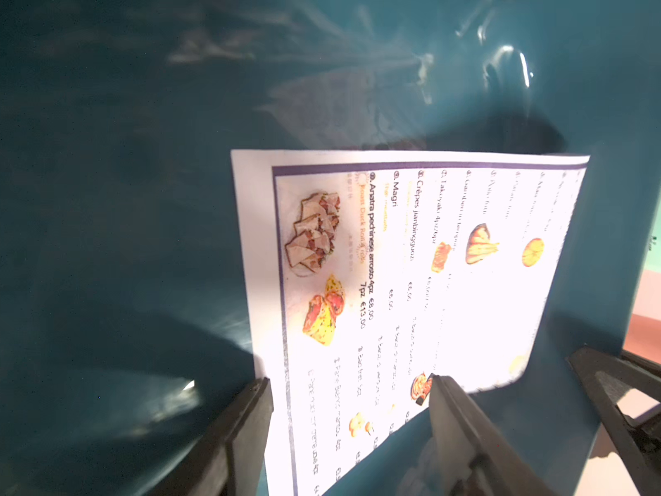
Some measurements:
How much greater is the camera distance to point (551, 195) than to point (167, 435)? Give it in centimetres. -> 5.4
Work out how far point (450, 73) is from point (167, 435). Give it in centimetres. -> 14.9
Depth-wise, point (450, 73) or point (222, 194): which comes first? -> point (222, 194)
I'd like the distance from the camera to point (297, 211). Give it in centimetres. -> 8.9
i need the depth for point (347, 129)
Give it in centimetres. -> 9.0
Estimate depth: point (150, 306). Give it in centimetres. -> 7.2
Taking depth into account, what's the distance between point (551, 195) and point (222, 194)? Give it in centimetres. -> 16.0
